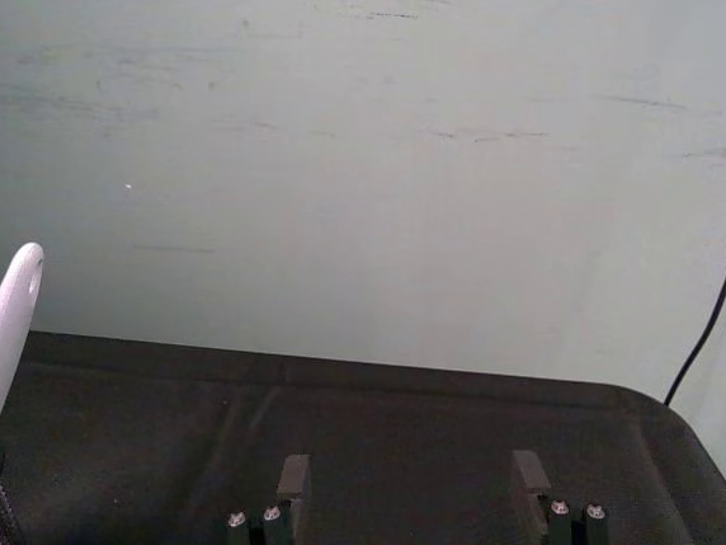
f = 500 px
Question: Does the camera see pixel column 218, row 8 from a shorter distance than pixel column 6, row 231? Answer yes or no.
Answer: yes

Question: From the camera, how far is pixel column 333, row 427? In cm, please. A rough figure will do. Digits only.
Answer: 36

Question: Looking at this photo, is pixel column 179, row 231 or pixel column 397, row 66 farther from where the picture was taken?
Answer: pixel column 179, row 231

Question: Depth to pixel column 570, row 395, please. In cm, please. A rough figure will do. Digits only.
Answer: 39

